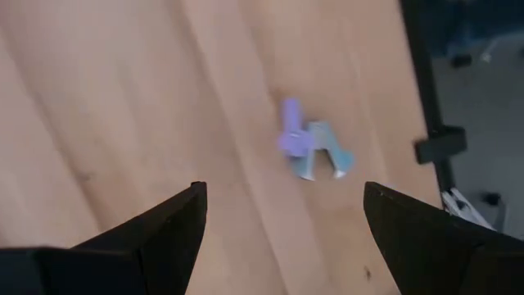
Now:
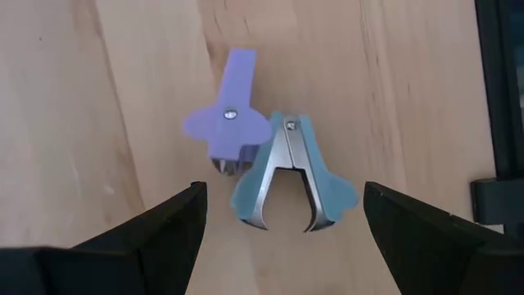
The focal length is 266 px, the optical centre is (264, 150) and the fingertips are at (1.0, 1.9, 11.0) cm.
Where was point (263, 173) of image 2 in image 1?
[308, 154]
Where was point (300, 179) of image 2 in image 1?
[321, 152]
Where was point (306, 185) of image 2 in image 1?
[328, 155]
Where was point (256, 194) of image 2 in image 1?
[307, 165]
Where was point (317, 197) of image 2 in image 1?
[335, 161]
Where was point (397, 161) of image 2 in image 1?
[373, 136]
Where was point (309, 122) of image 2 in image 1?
[327, 124]
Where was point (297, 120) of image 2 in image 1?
[320, 124]
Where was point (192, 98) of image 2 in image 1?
[265, 121]
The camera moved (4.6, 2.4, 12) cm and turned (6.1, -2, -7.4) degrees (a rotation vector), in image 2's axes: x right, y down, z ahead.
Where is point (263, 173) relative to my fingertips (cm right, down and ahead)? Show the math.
Match in image 1: (308, 154)
Lens distortion: small
With the camera's turn undone = (308, 154) rotated by (-6.1, 2, 7.4) degrees = (315, 189)
Parallax in x = 315 − 263 = 52 px
Pixels from centre = 315 − 264 = 51 px
Depth = (focal length × move right − pixels from centre × move ahead) ÷ parallax = (266 × 4.6 − 51 × 12) ÷ 52 = (1223.6 − 612) ÷ 52 = 611.6 ÷ 52 = 11.8 cm
Right of the camera = (x − centre x) × depth ÷ focal length = (263 − 264) × 11.8 ÷ 266 = 0.0 cm
Down from the camera = (y − centre y) × depth ÷ focal length = (173 − 150) × 11.8 ÷ 266 = 1.0 cm
Offset = (right, down, depth) − fingertips = (0.0, 1.0, 11.8) − (1.0, 1.9, 11.0) = (-1.0, -0.9, 0.8) cm
Would the fingertips close on that exact spot? maybe
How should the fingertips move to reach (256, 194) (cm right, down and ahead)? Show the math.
Match in image 1: (307, 165)
Lens distortion: small
With the camera's turn undone = (307, 165) rotated by (-6.1, 2, 7.4) degrees = (313, 200)
Parallax in x = 313 − 256 = 57 px
Pixels from centre = 313 − 264 = 49 px
Depth = (focal length × move right − pixels from centre × move ahead) ÷ parallax = (266 × 4.6 − 49 × 12) ÷ 57 = (1223.6 − 588) ÷ 57 = 635.6 ÷ 57 = 11.2 cm
Right of the camera = (x − centre x) × depth ÷ focal length = (256 − 264) × 11.2 ÷ 266 = -0.3 cm
Down from the camera = (y − centre y) × depth ÷ focal length = (194 − 150) × 11.2 ÷ 266 = 1.9 cm
Offset = (right, down, depth) − fingertips = (-0.3, 1.9, 11.2) − (1.0, 1.9, 11.0) = (-1.3, 0.0, 0.2) cm
Would the fingertips close on that exact spot? yes
